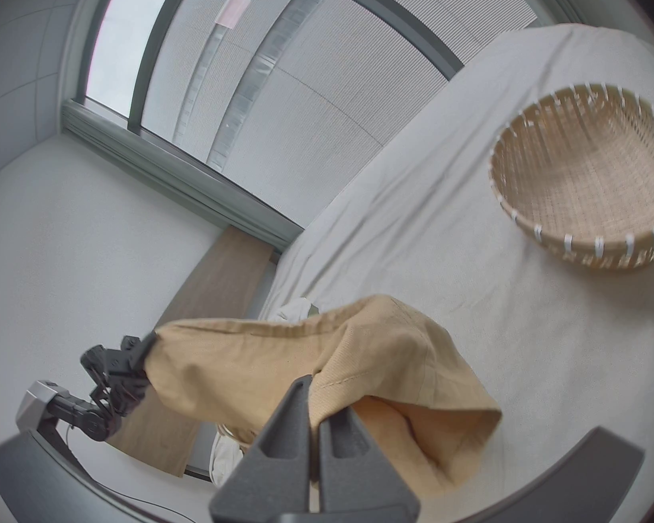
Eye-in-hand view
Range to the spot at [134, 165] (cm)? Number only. 107.5
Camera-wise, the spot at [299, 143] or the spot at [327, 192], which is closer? spot at [299, 143]
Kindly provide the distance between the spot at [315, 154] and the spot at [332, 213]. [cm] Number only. 42.8
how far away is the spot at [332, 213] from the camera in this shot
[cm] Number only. 107.1
